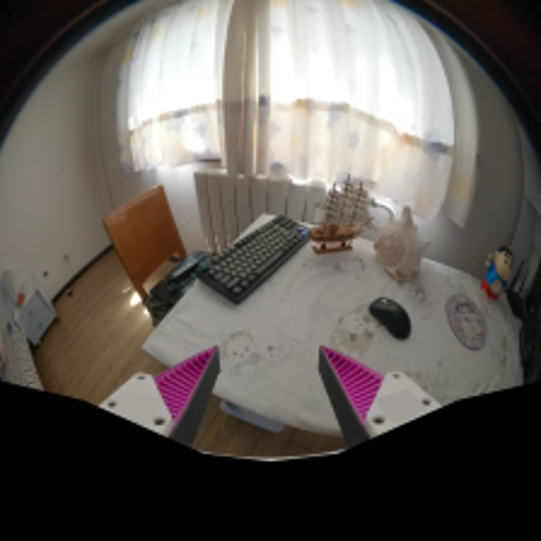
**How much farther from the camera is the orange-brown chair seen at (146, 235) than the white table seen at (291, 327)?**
by 366 millimetres

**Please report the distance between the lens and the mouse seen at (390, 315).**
Maybe 412 millimetres.

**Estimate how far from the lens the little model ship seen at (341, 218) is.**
The camera is 554 millimetres from the little model ship seen at (341, 218).

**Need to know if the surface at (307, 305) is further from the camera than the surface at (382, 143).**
No

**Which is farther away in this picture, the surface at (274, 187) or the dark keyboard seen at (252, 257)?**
Looks like the surface at (274, 187).

